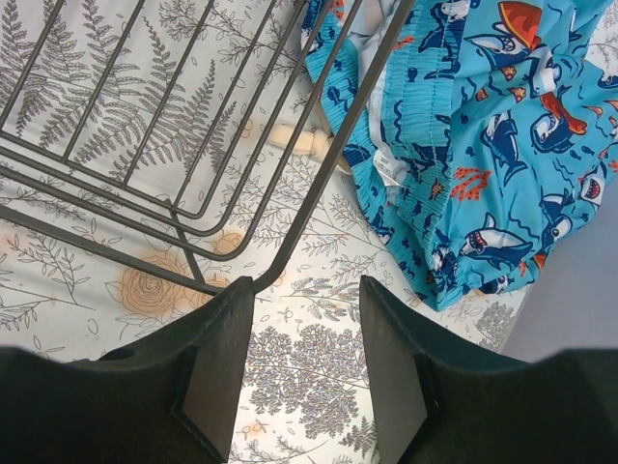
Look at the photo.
measured depth of pixel (294, 404):
32 centimetres
distance pixel (162, 35) to pixel (588, 325):
49 centimetres
estimated depth of pixel (162, 35):
23 centimetres
pixel (319, 28) camera depth:
24 centimetres
distance camera to pixel (424, 384):
6 centimetres
pixel (588, 325) range from camera:
41 centimetres
pixel (356, 214) camera depth:
31 centimetres
pixel (406, 415) depth:
8 centimetres
